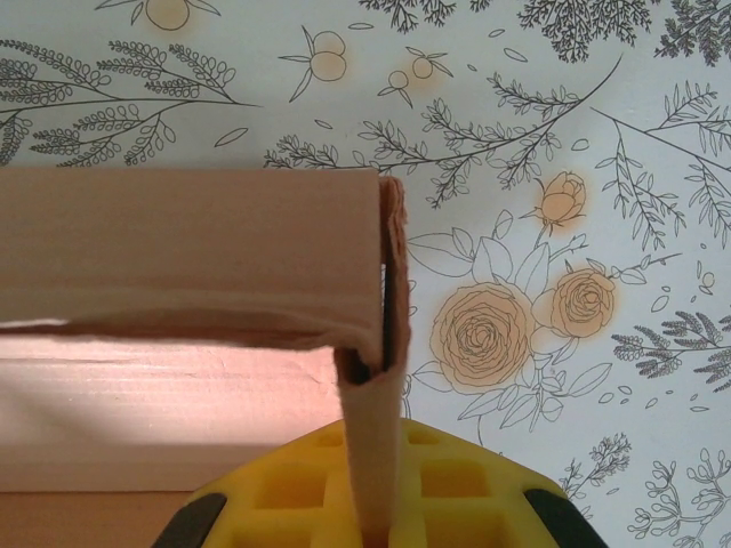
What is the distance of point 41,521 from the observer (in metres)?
0.123

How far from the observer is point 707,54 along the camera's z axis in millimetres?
164

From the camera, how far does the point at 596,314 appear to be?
0.167m

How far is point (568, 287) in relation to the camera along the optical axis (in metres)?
0.163

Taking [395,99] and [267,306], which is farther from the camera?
[395,99]

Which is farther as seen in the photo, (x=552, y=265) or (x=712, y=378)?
(x=712, y=378)

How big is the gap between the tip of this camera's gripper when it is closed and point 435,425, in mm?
72

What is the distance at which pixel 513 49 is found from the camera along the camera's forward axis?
5.86 inches

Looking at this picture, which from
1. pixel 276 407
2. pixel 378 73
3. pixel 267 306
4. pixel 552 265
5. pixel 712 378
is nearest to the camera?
pixel 267 306

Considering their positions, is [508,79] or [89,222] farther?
[508,79]

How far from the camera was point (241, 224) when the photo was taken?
0.197 ft

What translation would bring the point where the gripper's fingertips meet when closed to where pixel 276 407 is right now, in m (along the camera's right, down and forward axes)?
(-0.025, -0.001, 0.024)

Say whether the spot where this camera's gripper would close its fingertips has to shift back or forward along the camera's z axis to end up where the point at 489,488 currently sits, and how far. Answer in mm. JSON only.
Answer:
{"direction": "back", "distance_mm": 29}

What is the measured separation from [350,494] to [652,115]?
17.1 cm

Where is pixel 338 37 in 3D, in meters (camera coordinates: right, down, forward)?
(-0.009, -0.073, 0.137)

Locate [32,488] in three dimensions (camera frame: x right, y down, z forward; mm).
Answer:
(-96, 61, 126)

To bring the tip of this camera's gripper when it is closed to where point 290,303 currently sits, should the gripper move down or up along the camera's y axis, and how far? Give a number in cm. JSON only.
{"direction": "up", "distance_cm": 3.2}

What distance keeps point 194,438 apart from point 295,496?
0.060 metres

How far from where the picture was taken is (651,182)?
0.165m

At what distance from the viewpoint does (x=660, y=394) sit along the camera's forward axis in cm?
17.8

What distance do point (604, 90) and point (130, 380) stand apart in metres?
0.175

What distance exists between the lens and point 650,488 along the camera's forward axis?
18.2cm

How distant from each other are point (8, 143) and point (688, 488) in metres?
0.275

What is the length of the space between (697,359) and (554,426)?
6.8 cm

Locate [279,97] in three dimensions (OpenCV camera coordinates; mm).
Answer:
(-27, -54, 136)

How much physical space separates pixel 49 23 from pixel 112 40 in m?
0.016

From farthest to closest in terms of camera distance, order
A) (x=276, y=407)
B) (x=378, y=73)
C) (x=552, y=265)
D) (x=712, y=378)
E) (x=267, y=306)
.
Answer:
(x=712, y=378), (x=552, y=265), (x=378, y=73), (x=276, y=407), (x=267, y=306)
